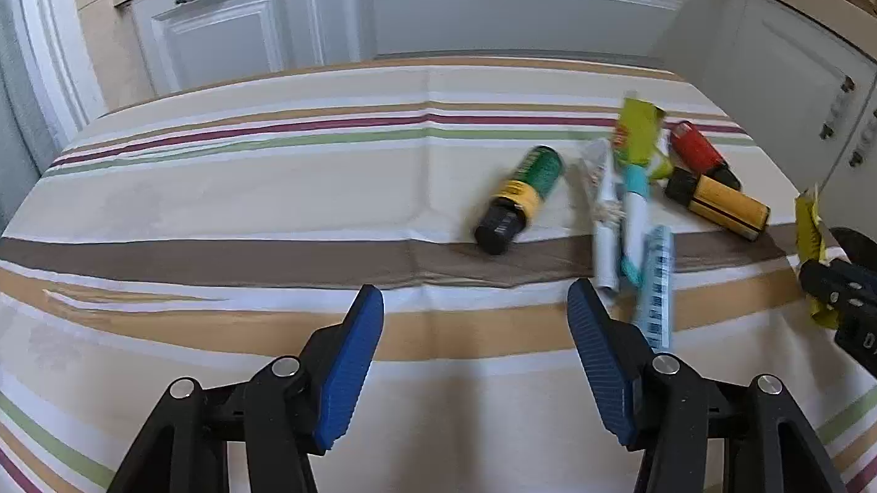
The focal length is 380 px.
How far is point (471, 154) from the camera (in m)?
0.240
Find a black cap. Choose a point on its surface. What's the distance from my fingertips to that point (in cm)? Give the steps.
Where the fingertips would meet: at (473, 295), depth ≈ 13.1 cm
Black cap: at (501, 223), depth ≈ 17.4 cm
Ahead = object depth - fingertip depth = 17.4 - 13.1 = 4.3 cm
Right of the fingertips ≈ 1.3 cm
Down from the fingertips ≈ -2.2 cm
Total distance = sqrt(ahead^2 + right^2 + down^2) = sqrt(4.3^2 + 1.3^2 + (-2.2)^2) = 5.0 cm
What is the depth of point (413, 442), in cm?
11.3
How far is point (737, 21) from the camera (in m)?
0.581
